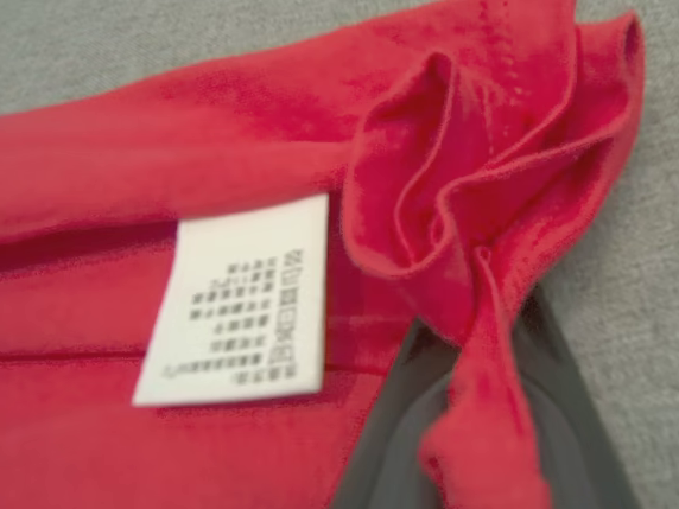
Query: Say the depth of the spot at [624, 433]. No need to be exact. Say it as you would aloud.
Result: seven centimetres
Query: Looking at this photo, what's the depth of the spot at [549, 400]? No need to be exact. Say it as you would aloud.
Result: seven centimetres
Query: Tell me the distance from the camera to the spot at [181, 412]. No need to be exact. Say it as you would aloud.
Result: nine centimetres
